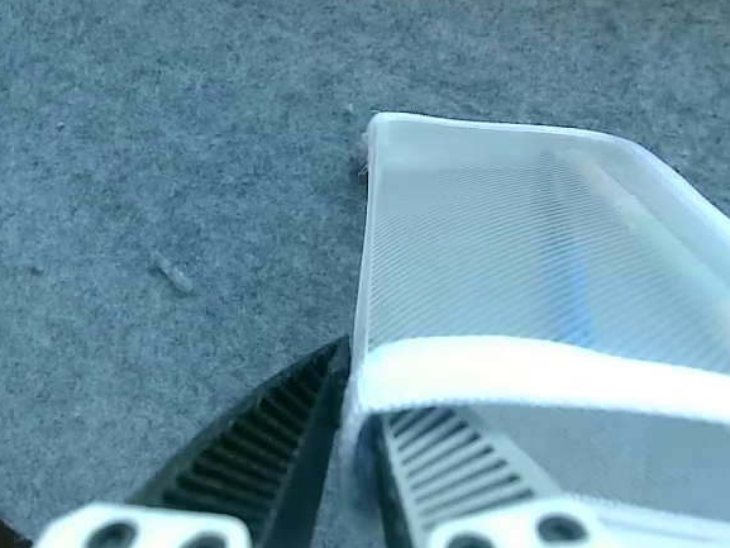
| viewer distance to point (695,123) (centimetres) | 26.9 |
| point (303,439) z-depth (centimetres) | 10.4 |
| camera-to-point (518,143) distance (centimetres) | 24.2 |
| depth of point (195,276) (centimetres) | 29.5 |
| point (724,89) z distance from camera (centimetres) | 26.9 |
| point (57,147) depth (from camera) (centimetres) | 32.1 |
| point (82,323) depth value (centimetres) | 30.1 |
